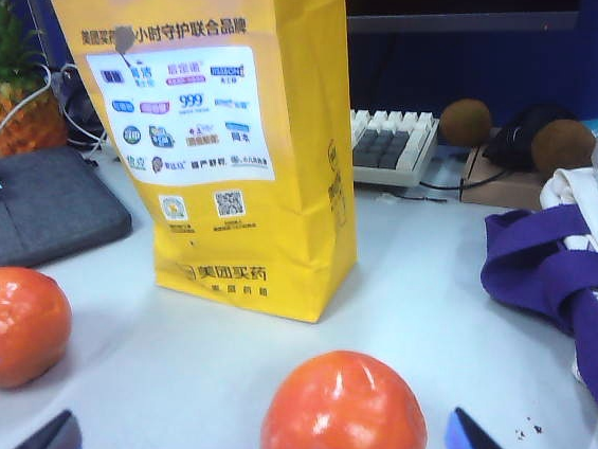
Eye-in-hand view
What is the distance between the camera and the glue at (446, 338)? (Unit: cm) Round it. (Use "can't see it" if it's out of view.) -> can't see it
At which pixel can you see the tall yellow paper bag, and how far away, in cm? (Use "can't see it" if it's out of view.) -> (242, 136), 30 cm
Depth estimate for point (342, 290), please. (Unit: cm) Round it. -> Its depth is about 39 cm.
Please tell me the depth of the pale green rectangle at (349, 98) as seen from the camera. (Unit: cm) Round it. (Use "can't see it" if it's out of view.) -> can't see it
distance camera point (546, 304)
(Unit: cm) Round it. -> The camera is 32 cm from point (546, 304).
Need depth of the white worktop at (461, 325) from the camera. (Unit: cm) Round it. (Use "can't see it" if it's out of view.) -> Depth: 35 cm.
